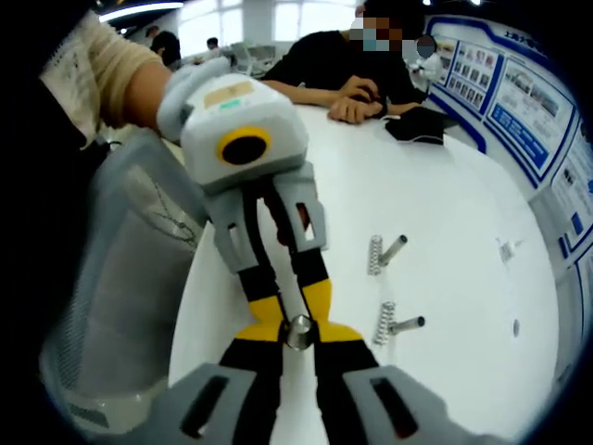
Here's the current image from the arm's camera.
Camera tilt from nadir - 35 deg
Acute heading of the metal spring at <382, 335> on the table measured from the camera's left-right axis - 69 deg
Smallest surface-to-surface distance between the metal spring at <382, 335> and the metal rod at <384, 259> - 4.8 cm
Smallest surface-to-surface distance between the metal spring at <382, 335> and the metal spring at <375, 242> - 3.6 cm
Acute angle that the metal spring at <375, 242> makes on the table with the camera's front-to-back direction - 11 deg
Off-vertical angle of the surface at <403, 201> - 90 deg
